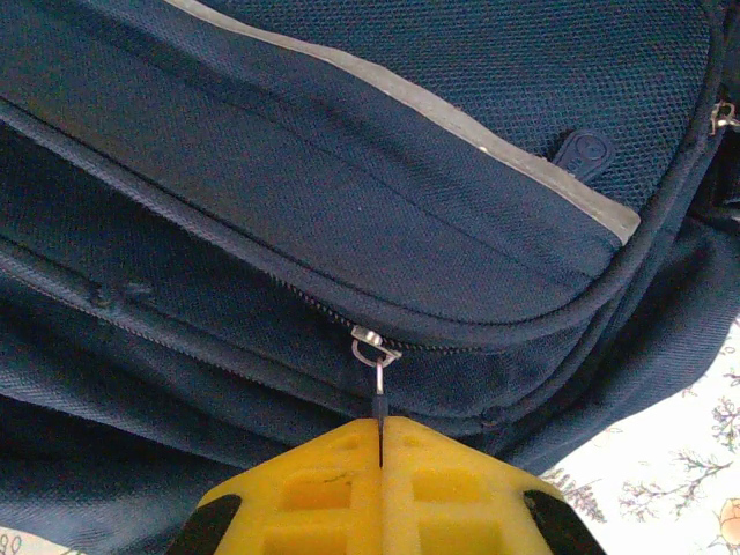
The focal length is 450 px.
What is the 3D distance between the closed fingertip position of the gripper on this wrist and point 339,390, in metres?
0.02

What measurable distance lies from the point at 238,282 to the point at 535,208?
7.7cm

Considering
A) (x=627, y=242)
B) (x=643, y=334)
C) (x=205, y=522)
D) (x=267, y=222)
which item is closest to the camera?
(x=205, y=522)

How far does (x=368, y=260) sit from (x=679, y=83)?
117mm

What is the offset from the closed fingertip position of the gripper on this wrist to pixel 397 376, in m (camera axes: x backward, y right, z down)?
(-0.026, 0.004, -0.008)

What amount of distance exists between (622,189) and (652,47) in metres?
0.05

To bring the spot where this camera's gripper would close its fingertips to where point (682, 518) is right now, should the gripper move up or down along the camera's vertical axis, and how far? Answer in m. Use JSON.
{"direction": "down", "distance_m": 0.065}

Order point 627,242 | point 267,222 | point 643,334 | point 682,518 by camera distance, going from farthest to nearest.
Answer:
point 682,518 → point 643,334 → point 627,242 → point 267,222

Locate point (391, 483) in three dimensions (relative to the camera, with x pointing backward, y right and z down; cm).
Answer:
(-6.6, 0.3, 3.0)

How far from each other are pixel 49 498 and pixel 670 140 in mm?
202

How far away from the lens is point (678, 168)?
13.0 centimetres

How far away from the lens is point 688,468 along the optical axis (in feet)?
0.62

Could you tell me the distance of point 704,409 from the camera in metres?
0.20

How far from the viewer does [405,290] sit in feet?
0.33

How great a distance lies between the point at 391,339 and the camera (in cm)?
10.3

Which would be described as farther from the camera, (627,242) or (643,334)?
(643,334)

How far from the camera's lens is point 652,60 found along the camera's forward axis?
138 millimetres

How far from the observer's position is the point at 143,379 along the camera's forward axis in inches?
4.89

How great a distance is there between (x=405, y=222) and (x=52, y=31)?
9.8cm

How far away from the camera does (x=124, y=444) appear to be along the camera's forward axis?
0.437ft

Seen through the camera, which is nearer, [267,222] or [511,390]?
[267,222]

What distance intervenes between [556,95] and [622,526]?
6.61 inches

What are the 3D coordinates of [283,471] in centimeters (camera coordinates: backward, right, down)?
(-7.1, -1.4, 3.1)

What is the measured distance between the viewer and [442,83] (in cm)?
12.1

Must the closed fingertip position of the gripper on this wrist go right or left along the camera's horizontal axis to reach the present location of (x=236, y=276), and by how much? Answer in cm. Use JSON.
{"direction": "left", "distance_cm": 3.7}

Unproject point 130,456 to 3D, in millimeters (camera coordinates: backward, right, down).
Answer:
(-133, -73, 53)

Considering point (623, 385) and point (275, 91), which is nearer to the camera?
point (275, 91)
